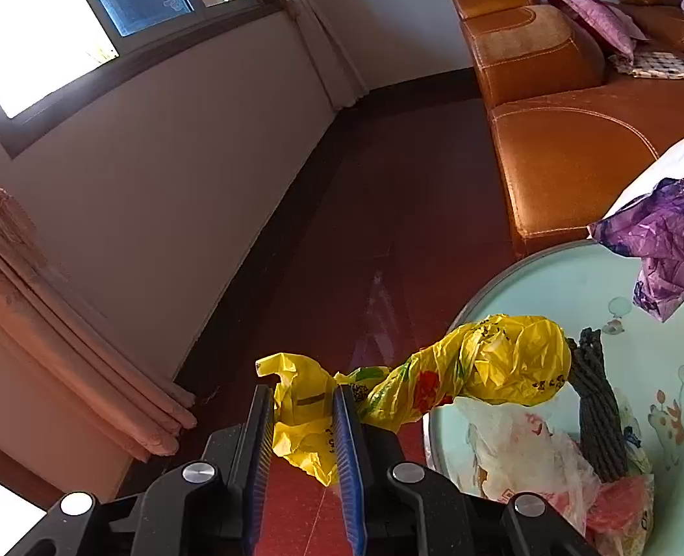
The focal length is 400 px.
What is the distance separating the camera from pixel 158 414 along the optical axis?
0.810 meters

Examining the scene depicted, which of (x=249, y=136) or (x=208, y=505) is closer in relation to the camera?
(x=208, y=505)

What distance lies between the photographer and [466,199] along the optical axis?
56.66 inches

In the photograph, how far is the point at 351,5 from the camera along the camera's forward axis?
208.9 centimetres

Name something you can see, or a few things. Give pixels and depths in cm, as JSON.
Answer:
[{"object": "yellow plastic bag", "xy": [490, 363], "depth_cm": 11.8}]

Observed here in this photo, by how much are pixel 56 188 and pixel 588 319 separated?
103.1 centimetres

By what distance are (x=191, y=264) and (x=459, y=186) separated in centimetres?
103.8

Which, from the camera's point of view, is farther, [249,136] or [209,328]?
[249,136]

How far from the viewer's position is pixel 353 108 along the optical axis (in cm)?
238.5

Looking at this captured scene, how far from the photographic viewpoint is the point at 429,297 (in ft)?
3.730

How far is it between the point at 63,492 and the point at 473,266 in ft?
4.096

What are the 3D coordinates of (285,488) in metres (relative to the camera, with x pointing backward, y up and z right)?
(-0.810, -0.472, -0.119)

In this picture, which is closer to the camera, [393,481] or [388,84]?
[393,481]

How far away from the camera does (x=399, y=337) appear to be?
106.9 centimetres

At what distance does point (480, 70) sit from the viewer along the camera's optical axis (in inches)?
38.71

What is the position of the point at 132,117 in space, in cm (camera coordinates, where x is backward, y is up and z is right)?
(-99.9, 48.3, -60.1)

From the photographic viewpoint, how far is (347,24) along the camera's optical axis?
85.66 inches

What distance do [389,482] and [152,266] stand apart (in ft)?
3.638
